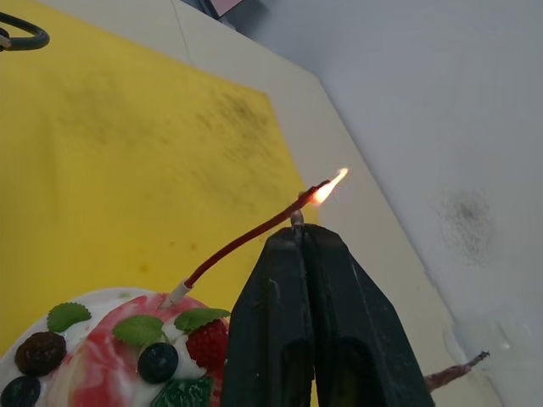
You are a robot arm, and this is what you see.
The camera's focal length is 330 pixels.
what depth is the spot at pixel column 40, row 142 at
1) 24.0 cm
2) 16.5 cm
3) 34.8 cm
1)
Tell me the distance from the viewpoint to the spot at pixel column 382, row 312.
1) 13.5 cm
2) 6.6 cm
2)
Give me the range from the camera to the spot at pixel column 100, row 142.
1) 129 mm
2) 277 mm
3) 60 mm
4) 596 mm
2)
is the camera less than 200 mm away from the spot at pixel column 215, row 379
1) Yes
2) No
1)
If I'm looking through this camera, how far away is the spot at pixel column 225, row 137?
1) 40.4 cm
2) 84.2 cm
1)
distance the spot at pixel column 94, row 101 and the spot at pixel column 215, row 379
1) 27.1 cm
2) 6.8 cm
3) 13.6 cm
1)
